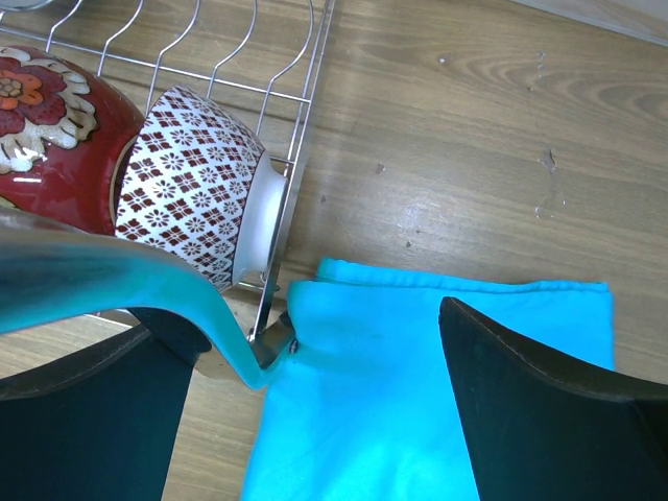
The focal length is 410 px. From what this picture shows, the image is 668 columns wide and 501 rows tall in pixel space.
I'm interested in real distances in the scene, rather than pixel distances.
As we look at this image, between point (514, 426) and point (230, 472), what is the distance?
0.290 meters

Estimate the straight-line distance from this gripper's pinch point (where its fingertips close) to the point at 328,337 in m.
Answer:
0.116

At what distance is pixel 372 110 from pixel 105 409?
10.52 inches

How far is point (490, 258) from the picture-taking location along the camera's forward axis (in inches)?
11.75

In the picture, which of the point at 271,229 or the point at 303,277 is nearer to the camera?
the point at 271,229

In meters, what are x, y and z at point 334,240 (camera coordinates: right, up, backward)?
(-0.002, 0.009, -0.306)

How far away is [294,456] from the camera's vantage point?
273mm

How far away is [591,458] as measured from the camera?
0.062m

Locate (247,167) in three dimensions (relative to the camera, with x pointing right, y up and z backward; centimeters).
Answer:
(-4.1, 4.0, -19.0)

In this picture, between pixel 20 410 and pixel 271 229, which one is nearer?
pixel 20 410

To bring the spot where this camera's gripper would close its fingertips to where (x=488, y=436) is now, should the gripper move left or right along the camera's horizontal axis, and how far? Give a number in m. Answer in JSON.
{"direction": "right", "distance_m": 0.044}

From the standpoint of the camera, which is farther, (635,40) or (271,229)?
(635,40)

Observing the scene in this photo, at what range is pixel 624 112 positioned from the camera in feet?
0.952

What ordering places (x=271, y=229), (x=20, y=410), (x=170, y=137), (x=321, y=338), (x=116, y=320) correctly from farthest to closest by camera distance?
1. (x=116, y=320)
2. (x=321, y=338)
3. (x=271, y=229)
4. (x=170, y=137)
5. (x=20, y=410)

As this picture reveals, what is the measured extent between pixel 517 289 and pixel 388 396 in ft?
0.364

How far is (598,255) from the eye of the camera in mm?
293

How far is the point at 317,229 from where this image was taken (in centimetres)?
30.6

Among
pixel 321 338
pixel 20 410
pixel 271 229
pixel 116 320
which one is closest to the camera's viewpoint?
pixel 20 410

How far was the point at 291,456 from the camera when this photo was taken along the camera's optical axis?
273 mm

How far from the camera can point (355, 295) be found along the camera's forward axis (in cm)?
25.8

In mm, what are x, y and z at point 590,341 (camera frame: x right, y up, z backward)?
(173, -61, -276)

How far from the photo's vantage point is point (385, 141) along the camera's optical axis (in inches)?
11.89

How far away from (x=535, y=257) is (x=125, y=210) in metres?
0.266

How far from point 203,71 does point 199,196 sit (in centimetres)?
18.3

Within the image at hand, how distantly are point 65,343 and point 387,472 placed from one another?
0.266 m

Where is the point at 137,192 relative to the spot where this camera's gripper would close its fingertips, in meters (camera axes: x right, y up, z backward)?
(-0.074, 0.044, -0.015)

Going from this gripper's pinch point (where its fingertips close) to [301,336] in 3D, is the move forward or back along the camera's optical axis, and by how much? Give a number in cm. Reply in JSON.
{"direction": "forward", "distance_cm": 10.9}
